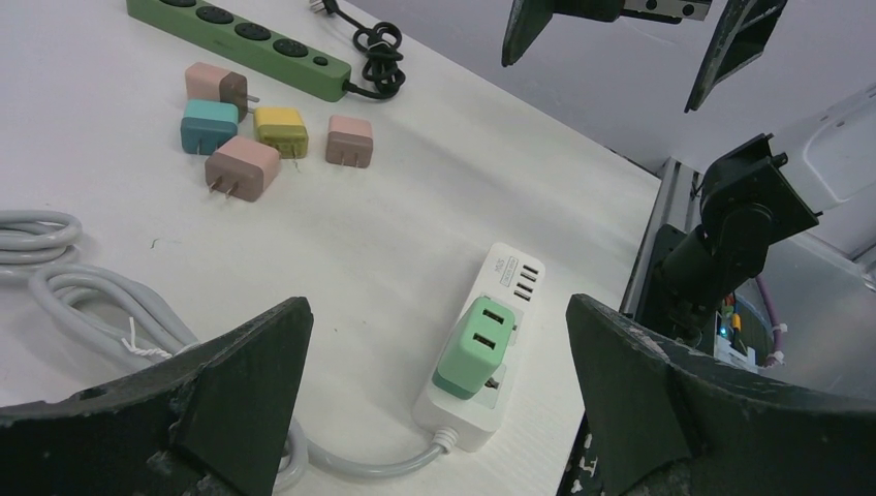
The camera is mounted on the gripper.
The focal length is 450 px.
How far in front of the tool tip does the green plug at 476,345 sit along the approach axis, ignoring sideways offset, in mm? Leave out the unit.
27
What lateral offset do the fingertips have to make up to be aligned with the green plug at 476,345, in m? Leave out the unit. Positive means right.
0.018
